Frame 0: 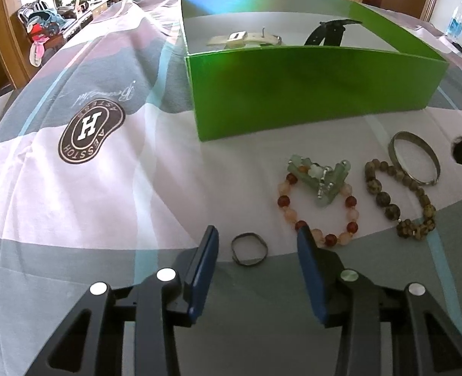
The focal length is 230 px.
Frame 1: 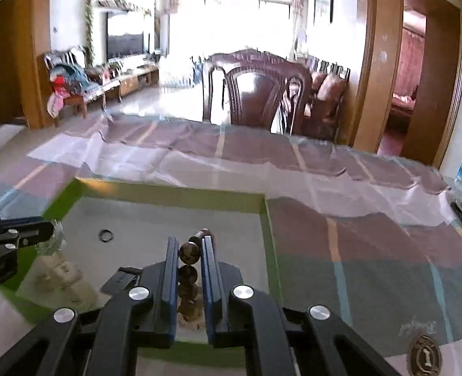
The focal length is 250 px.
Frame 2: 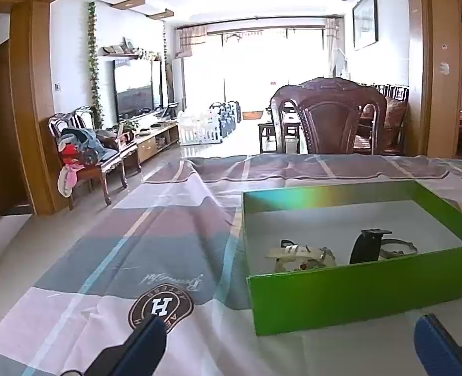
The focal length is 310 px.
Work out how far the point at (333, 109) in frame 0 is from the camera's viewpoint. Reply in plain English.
17.8 cm from the camera.
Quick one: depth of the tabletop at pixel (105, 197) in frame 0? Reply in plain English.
The camera is 15.3 cm from the tabletop at pixel (105, 197) in frame 0.
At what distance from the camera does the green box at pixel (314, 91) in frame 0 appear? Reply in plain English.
I'd say 15.5 cm.
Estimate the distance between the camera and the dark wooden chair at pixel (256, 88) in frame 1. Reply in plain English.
Maybe 94.4 cm.
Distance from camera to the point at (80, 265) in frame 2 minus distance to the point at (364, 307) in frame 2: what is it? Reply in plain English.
Roughly 17.6 cm.
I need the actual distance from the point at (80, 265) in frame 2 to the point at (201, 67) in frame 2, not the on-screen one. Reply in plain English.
About 581.9 cm apart.
